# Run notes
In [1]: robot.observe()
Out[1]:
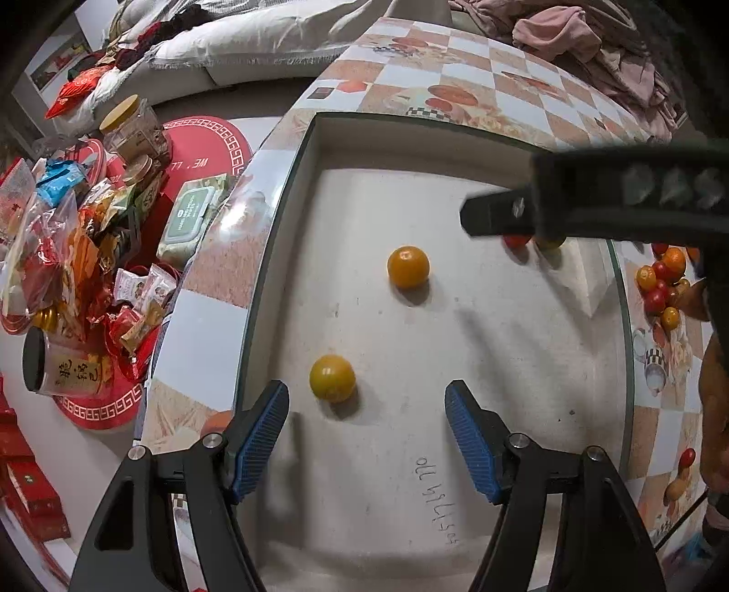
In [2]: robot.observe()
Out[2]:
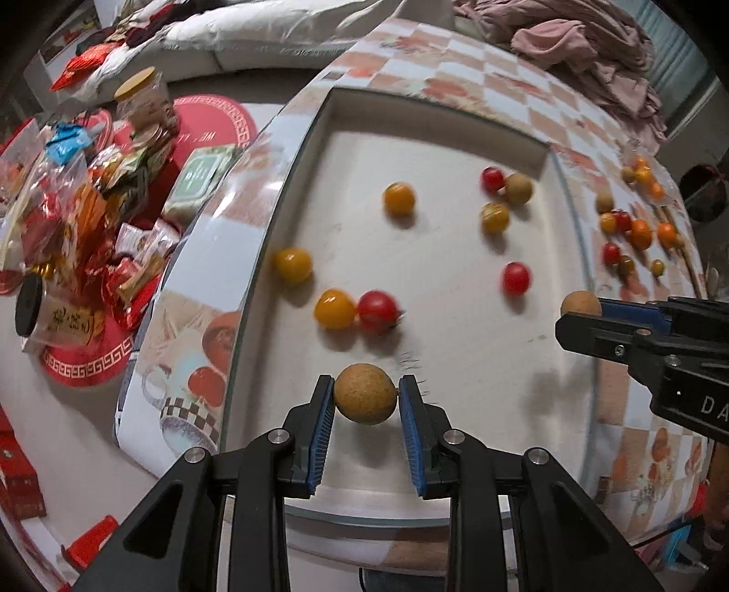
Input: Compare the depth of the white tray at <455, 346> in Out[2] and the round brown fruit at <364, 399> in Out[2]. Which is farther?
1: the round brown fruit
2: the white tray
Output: 2
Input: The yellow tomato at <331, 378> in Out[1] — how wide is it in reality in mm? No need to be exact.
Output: 21 mm
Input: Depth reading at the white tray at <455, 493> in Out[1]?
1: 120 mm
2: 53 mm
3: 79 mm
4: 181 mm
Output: 1
